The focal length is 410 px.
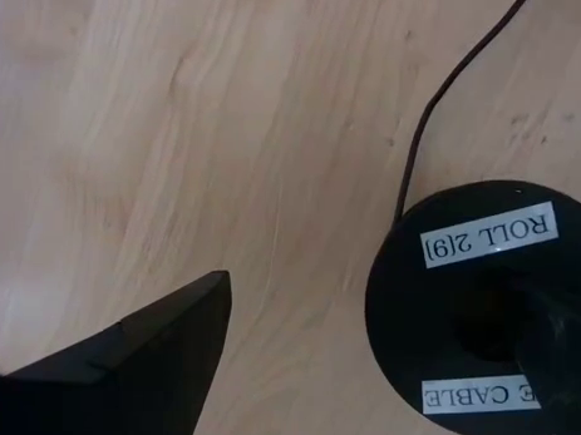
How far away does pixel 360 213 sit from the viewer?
0.458ft

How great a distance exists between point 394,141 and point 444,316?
0.06 metres

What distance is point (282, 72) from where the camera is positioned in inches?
5.71

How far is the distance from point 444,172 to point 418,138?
1.4 centimetres

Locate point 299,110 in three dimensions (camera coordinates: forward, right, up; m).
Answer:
(0.144, 0.003, 0.038)

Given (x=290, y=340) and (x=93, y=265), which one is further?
(x=93, y=265)

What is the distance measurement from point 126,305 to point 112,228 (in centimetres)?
3.1

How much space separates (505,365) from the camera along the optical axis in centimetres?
9.8

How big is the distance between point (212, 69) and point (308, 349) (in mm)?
108

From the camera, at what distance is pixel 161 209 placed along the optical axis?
6.33 inches

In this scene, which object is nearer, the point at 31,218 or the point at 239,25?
the point at 239,25

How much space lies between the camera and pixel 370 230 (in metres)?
0.14

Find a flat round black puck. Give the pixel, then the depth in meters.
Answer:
(506, 309), 0.097 meters

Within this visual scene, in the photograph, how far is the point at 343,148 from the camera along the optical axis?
14.0cm

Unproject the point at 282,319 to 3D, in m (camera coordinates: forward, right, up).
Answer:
(0.149, -0.002, -0.037)

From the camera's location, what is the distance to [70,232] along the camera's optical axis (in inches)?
6.79

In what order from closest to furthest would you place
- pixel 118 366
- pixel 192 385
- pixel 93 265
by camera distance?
pixel 118 366
pixel 192 385
pixel 93 265

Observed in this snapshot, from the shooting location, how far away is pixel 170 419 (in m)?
0.08
